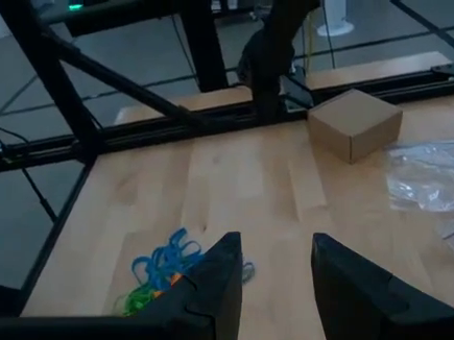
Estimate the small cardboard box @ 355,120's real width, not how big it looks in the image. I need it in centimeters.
That'd be about 13.0 cm.

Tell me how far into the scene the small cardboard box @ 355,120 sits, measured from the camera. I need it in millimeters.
521 mm or so.

